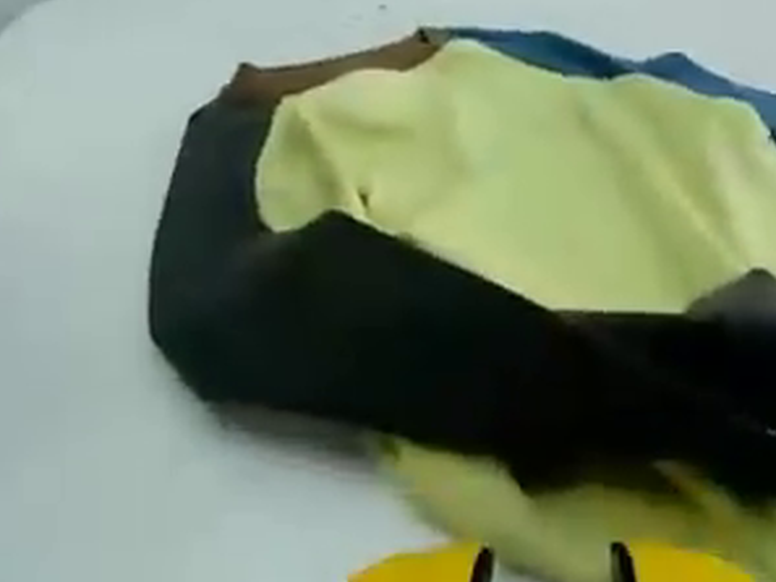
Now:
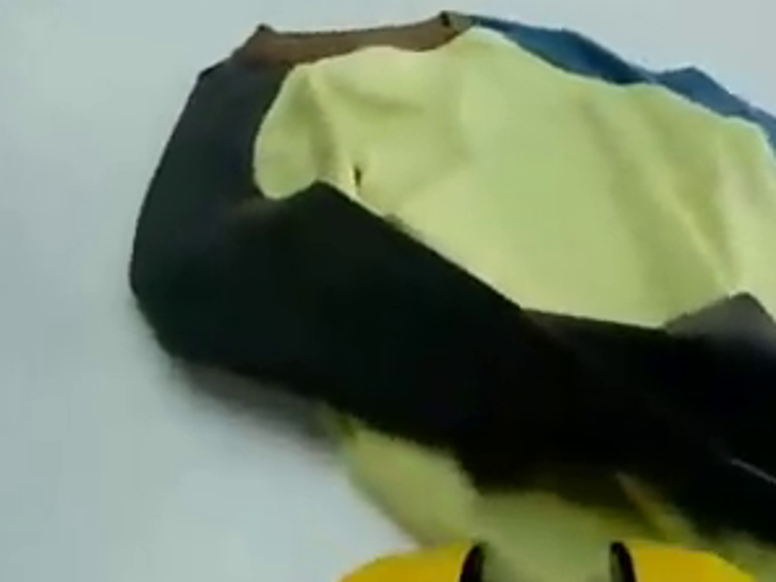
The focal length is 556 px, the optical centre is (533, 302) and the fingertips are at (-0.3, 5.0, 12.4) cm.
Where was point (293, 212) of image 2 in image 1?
[304, 244]
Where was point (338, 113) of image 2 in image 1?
[333, 142]
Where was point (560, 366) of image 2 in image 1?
[578, 368]
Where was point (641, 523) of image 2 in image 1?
[684, 504]
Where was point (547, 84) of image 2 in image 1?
[534, 88]
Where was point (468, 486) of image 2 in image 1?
[516, 489]
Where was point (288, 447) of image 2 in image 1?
[328, 472]
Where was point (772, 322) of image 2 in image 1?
out of view
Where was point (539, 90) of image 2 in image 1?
[528, 94]
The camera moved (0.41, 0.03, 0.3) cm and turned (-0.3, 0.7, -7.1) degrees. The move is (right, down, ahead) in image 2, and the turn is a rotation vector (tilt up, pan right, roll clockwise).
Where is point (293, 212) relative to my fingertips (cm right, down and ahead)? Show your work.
In image 1: (304, 244)
Lens distortion: too large to triangulate
Depth ≈ 14.1 cm
Right of the camera ≈ -6.6 cm
Down from the camera ≈ -2.5 cm
Offset = (right, down, depth) − fingertips = (-6.6, -2.5, 14.1) − (-0.3, 5.0, 12.4) = (-6.3, -7.5, 1.7) cm
Between the fingers? no
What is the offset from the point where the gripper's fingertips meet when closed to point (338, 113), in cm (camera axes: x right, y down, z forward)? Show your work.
In image 1: (333, 142)
Lens distortion: too large to triangulate
Depth ≈ 23.0 cm
Right of the camera ≈ -8.8 cm
Down from the camera ≈ -8.5 cm
Offset = (right, down, depth) − fingertips = (-8.8, -8.5, 23.0) − (-0.3, 5.0, 12.4) = (-8.5, -13.5, 10.6) cm
Between the fingers? no
